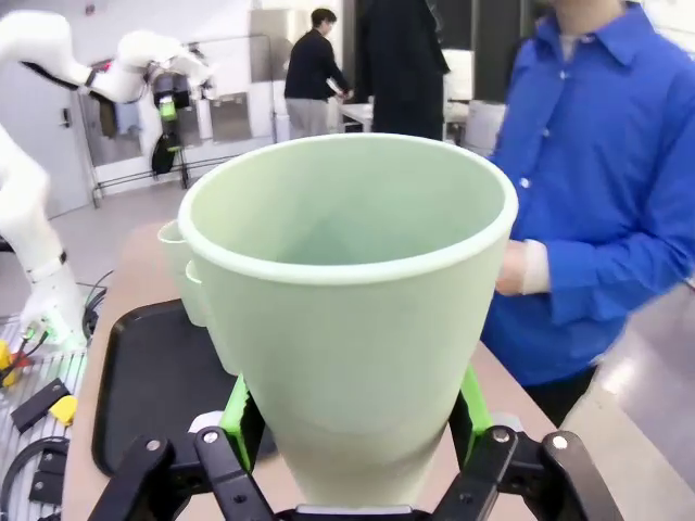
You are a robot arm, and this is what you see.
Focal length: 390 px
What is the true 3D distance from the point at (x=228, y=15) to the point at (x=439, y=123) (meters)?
I get 2.56m.
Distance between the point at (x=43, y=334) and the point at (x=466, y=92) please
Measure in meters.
About 3.28m apart.
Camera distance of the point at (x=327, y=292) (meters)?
Roughly 0.06m from the viewpoint.
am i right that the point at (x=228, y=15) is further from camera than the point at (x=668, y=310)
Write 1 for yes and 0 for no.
1
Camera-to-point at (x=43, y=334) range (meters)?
It's roughly 0.69m from the lens.
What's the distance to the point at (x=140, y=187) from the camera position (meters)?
It's roughly 3.77m from the lens.
